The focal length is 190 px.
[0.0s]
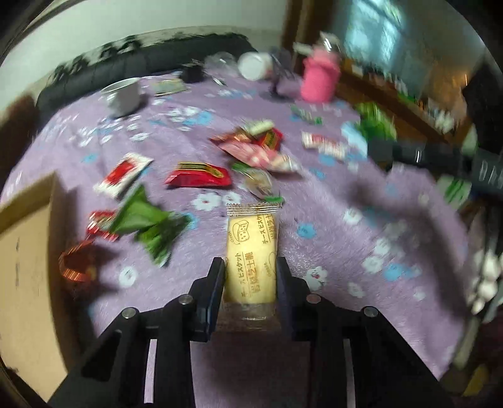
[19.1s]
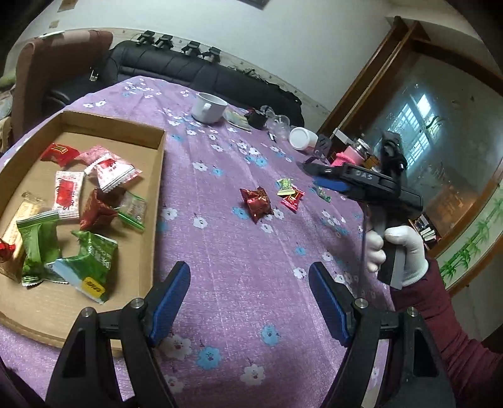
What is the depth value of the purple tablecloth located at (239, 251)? Estimated at 233 millimetres.
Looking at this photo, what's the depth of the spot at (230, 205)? Depth: 287 millimetres.
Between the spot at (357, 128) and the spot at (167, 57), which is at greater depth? Looks like the spot at (357, 128).
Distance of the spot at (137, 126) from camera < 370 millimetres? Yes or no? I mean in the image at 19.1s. yes
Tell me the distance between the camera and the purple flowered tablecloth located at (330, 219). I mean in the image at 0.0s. Roughly 196 millimetres.
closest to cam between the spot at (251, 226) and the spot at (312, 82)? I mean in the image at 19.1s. The spot at (251, 226) is closer to the camera.
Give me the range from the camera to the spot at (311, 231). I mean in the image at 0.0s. Maybe 184 millimetres.
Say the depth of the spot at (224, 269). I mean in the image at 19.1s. Looks like 205 millimetres.
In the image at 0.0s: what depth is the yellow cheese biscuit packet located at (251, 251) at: Somewhere near 125 millimetres.
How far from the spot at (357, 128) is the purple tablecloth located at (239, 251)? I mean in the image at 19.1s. Roughly 1866 millimetres in a straight line.
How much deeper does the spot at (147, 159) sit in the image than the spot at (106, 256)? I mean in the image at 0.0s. Depth difference is 81 millimetres.
